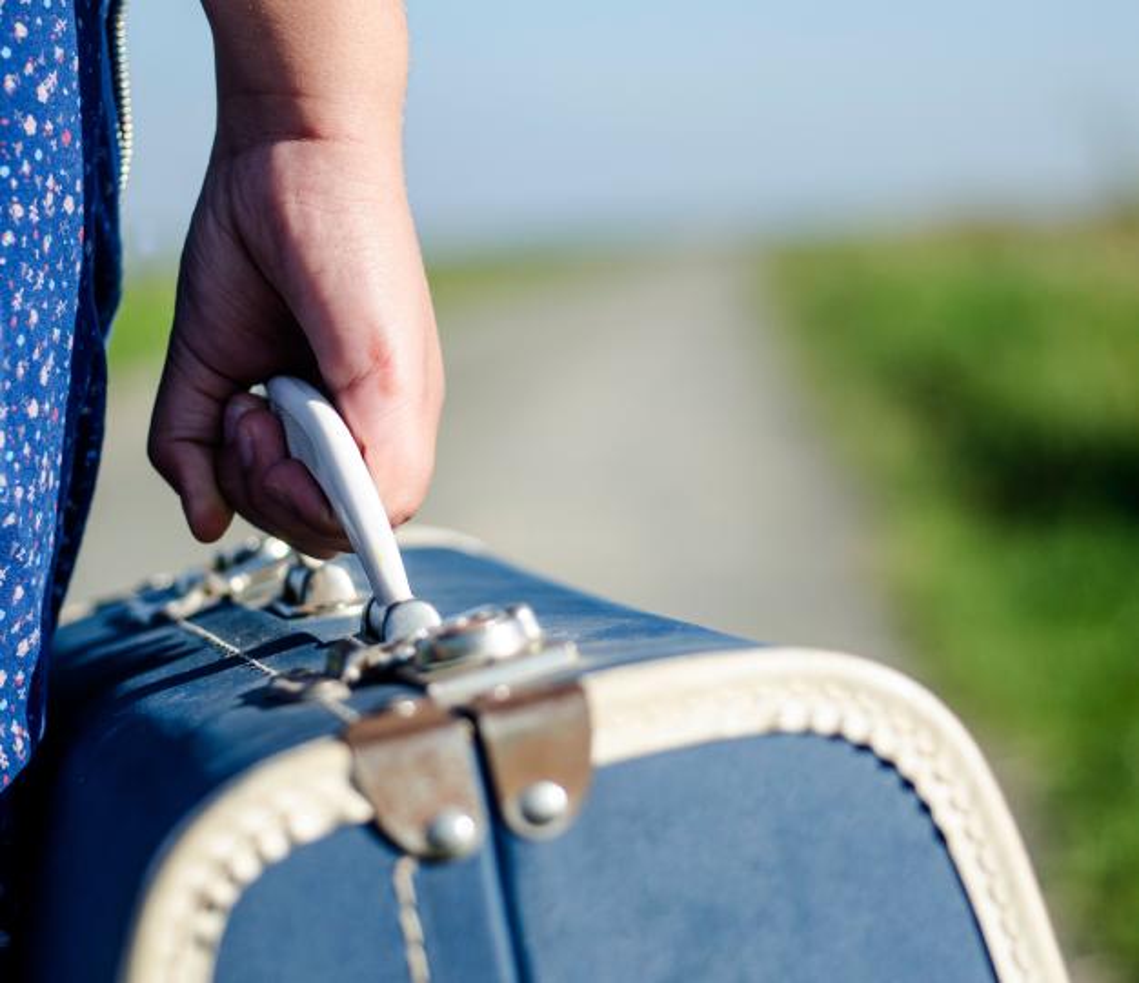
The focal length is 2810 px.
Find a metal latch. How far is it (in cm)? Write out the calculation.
Location: (501, 718)
Edges: (355, 765), (584, 696)
Size in pixels = sqrt((584 - 355)**2 + (765 - 696)**2) = 239 px
Actual size ~ 3.9 cm
Distance = focal length * actual size / size in pixels = 2810 * 3.9 / 239 = 45.9 cm
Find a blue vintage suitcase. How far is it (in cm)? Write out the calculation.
Location: (501, 796)
Edges: (50, 760), (1018, 840)
Size in pixels = sqrt((1018 - 50)**2 + (840 - 760)**2) = 971 px
Actual size ~ 16.5 cm
Distance = focal length * actual size / size in pixels = 2810 * 16.5 / 971 = 47.7 cm
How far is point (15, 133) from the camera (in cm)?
51.8
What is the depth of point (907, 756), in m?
0.49
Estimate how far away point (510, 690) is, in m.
0.47
